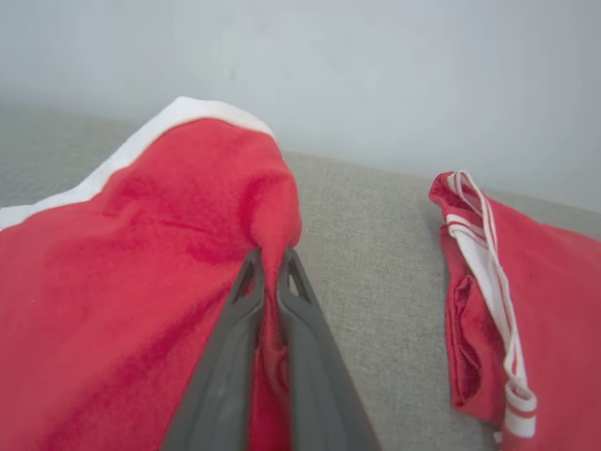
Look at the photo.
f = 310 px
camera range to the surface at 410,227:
25.1 cm
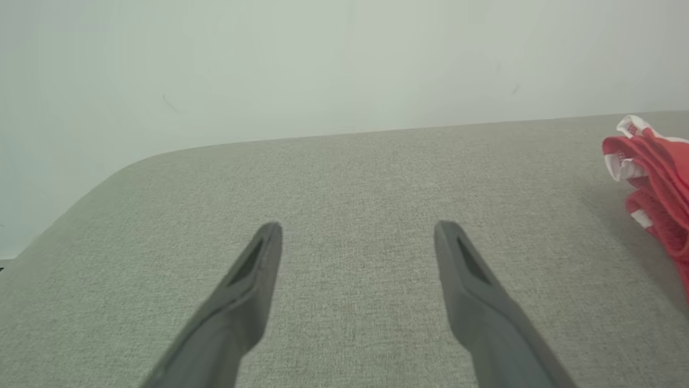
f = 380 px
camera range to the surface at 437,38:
62.3 cm
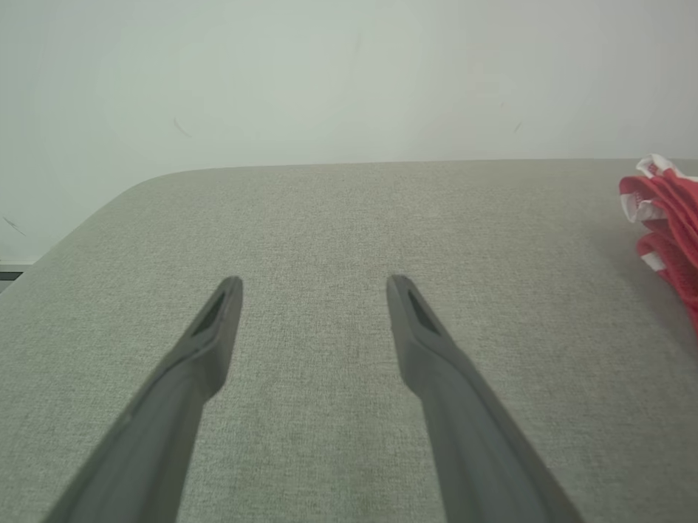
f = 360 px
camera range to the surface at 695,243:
23.7 cm
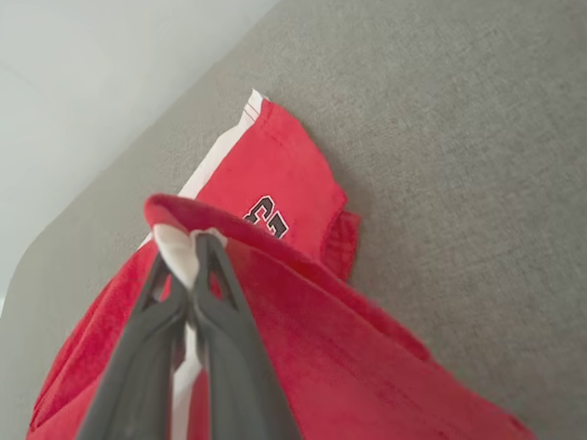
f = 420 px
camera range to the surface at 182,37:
50.9 cm
